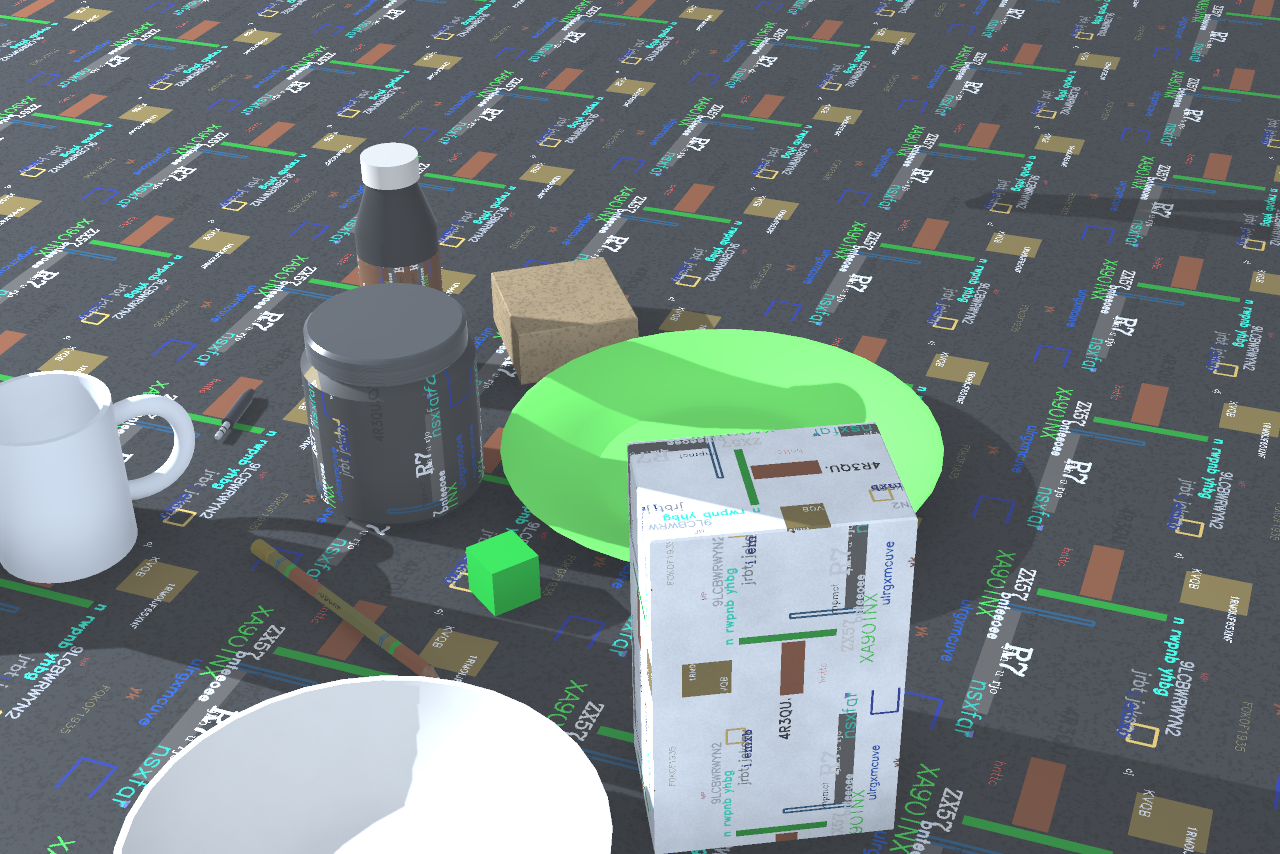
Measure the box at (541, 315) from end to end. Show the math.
Physical size: about 7.3 cm
Opposite edges: (500, 333), (618, 283)
Apparent size = sqrt((618 - 500)^2 + (333 - 283)^2) = 128 px
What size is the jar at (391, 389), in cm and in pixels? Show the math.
Physical size: about 12.0 cm
Opposite edges: (380, 284), (406, 524)
Apparent size = sqrt((406 - 380)^2 + (524 - 284)^2) = 241 px
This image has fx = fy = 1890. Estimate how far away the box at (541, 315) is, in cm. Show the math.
Depth = focal length * physical size / apparent size = 1890 * 7.3 / 128 = 107.8 cm
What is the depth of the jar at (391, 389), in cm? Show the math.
Depth = focal length * physical size / apparent size = 1890 * 12.0 / 241 = 94.1 cm
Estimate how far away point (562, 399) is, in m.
1.000
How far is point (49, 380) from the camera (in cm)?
91.5
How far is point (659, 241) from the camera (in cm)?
118.9
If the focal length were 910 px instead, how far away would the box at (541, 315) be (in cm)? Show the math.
Depth = focal length * physical size / apparent size = 910 * 7.3 / 128 = 51.9 cm
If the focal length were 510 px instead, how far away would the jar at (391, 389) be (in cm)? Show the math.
Depth = focal length * physical size / apparent size = 510 * 12.0 / 241 = 25.4 cm
